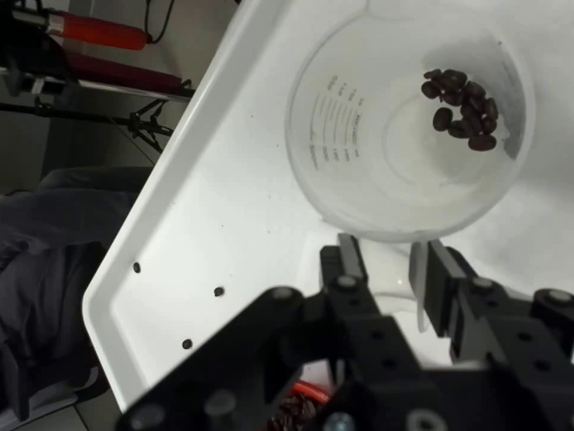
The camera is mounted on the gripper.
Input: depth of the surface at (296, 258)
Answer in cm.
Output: Approximately 31.9 centimeters
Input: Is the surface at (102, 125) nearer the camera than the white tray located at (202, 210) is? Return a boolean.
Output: False
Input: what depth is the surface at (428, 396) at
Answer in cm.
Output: Approximately 7.7 centimeters
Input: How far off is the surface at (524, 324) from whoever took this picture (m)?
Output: Approximately 0.100 meters
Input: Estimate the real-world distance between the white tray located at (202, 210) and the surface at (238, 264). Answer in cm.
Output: Approximately 6.1 centimeters
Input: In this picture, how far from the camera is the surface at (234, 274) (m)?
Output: Approximately 0.365 meters
